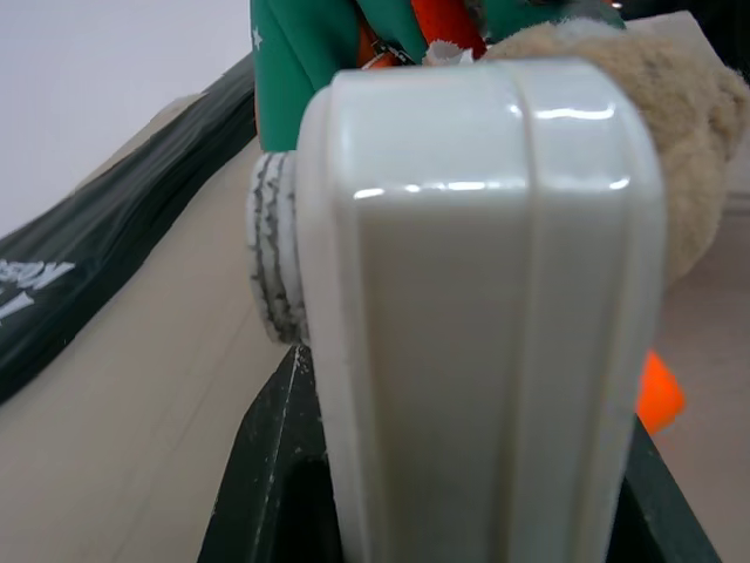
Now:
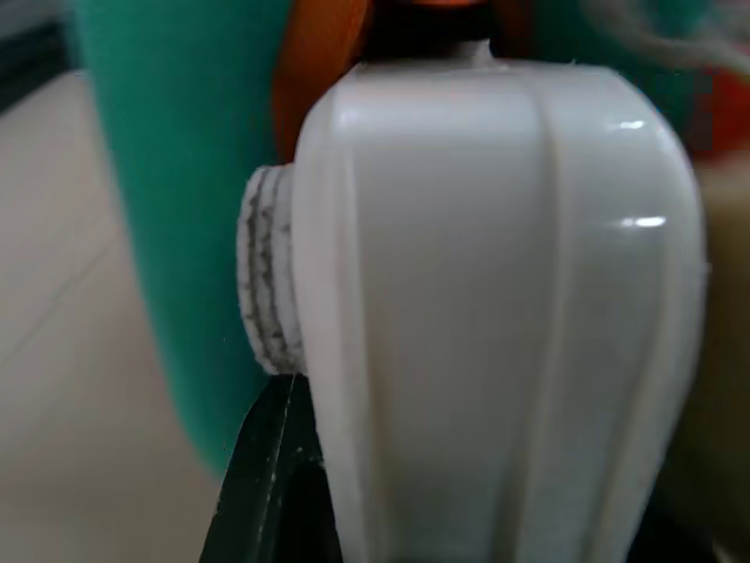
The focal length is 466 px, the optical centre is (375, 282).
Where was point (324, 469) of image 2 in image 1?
on the gripper
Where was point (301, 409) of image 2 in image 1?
on the gripper
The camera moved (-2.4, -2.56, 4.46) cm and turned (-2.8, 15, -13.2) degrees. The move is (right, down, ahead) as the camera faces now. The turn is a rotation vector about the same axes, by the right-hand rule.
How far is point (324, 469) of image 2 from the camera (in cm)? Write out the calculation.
Match in image 1: it moves with the camera, so can't triangulate
Estimated depth ≈ 6.1 cm
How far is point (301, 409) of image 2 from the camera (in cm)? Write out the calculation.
Match in image 1: it moves with the camera, so can't triangulate
Estimated depth ≈ 6.7 cm
